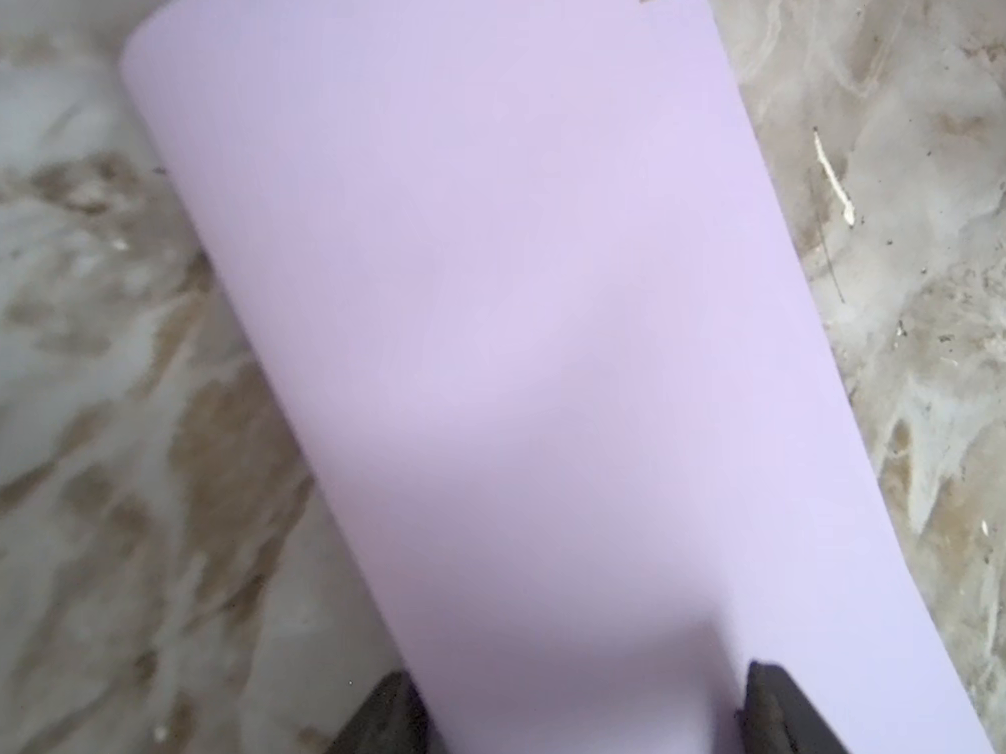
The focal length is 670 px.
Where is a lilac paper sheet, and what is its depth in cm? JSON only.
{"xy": [456, 141], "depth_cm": 10.2}
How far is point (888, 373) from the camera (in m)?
0.14
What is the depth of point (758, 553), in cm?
11.7
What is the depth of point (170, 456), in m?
0.09
